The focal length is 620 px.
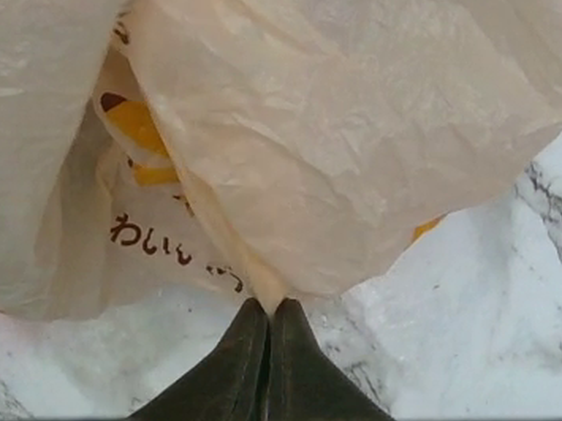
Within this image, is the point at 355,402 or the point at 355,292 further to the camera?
the point at 355,292

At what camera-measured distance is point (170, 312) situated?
25.3 cm

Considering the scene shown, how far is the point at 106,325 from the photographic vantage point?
250 mm

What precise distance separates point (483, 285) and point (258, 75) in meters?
0.19

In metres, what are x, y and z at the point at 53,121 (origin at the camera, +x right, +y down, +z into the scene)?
(-0.040, -0.015, 0.109)

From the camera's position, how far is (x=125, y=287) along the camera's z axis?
0.25m

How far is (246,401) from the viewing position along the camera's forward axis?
0.09 metres

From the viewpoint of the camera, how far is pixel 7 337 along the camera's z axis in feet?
0.81

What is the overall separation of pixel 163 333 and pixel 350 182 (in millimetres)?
162

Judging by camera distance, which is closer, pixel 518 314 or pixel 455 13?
pixel 455 13

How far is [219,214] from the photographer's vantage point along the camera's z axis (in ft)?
0.36

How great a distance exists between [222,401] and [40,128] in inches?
2.27

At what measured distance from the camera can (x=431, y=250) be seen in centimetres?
26.1

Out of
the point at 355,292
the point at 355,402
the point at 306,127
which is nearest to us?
the point at 355,402

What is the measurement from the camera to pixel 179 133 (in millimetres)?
110

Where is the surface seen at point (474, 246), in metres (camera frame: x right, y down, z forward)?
(0.082, 0.015, 0.263)

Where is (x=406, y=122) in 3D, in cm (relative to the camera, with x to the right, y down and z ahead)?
(2.4, -1.7, 11.7)

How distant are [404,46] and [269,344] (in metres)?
0.06

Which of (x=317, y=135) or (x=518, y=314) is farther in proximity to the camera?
(x=518, y=314)

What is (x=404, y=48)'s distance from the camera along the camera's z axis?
0.12 m

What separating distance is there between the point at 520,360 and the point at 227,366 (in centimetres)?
20.8

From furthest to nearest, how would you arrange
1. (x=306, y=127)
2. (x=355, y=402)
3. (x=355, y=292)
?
1. (x=355, y=292)
2. (x=306, y=127)
3. (x=355, y=402)

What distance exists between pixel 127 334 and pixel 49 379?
36 mm
